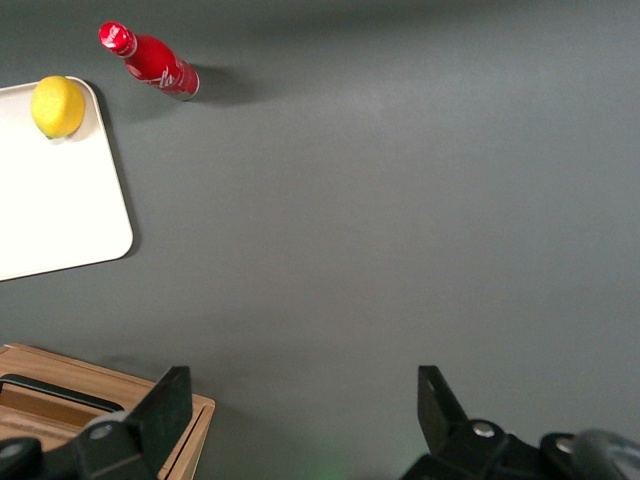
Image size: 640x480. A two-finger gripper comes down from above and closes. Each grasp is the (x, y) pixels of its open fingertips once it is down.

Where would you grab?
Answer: [[109, 76], [157, 28]]

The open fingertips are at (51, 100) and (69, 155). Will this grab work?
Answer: No

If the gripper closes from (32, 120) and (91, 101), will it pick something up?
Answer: Yes

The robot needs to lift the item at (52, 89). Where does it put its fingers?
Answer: [[32, 124], [88, 131]]

